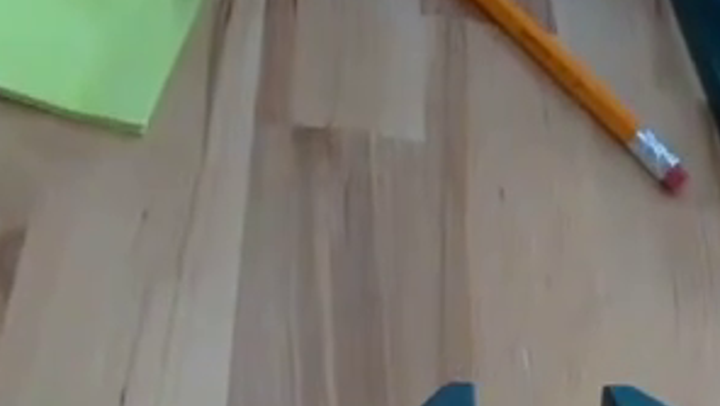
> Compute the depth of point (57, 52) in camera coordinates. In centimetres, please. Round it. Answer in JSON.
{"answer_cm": 20}
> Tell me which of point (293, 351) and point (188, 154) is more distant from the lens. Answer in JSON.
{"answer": "point (188, 154)"}
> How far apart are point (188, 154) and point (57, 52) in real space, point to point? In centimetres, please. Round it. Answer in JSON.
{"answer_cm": 4}
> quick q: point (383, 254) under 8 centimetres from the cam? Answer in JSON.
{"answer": false}
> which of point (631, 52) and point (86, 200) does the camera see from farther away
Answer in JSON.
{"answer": "point (631, 52)"}
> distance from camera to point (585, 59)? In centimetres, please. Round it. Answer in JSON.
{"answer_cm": 24}
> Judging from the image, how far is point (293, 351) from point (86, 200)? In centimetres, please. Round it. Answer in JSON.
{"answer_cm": 6}
